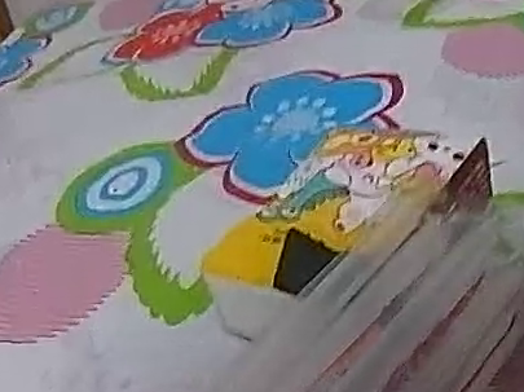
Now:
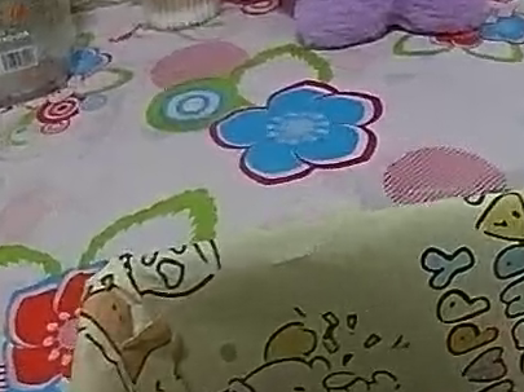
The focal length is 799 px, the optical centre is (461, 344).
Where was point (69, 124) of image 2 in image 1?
out of view
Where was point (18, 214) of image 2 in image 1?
out of view
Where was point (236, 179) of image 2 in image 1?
out of view
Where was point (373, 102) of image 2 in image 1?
out of view
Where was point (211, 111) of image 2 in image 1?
out of view
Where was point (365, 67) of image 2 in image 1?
out of view
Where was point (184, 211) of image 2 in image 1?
out of view
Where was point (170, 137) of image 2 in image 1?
out of view
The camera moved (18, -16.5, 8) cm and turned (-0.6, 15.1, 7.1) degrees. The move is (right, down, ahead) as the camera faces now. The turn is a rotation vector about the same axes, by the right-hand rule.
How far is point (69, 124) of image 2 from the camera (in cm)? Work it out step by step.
Same point in image 1: out of view, so can't triangulate
Depth ≈ 38.3 cm
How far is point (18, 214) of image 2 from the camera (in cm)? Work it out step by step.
Same point in image 1: out of view, so can't triangulate
Depth ≈ 32.6 cm
